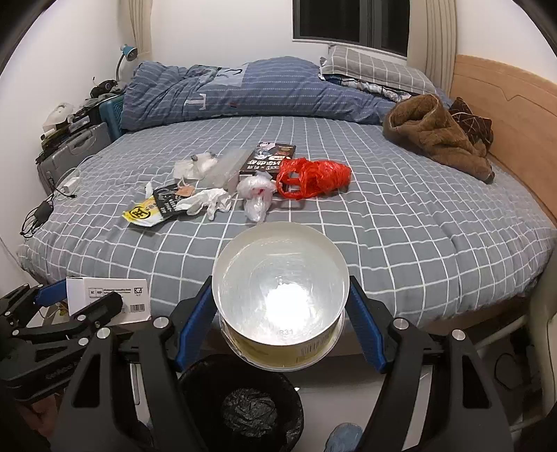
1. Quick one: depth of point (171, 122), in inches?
Close to 37.7 in.
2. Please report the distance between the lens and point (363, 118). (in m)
Approximately 0.879 m.
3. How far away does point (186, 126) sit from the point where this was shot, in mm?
Roughly 893 mm from the viewpoint.
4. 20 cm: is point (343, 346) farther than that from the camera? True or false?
True.
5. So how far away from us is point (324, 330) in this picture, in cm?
Somewhere near 8.1 cm.
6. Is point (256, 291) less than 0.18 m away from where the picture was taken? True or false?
True.
